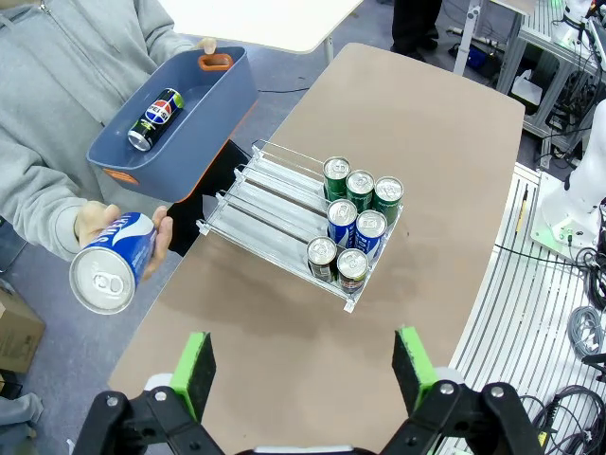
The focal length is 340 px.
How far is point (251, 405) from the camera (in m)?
0.586
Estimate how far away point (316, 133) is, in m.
0.836
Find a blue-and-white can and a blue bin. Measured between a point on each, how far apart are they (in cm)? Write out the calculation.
Blue-and-white can: pixel (342, 213), depth ≈ 57.6 cm
Blue bin: pixel (220, 95), depth ≈ 51.5 cm
Difference across the image ≈ 27.8 cm
Depth difference = 57.6 − 51.5 = 6.1 cm
Total distance = √(difference across the image² + depth difference²) = √(27.8² + 6.1²) = 28.5 cm
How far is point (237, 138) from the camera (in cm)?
203.3
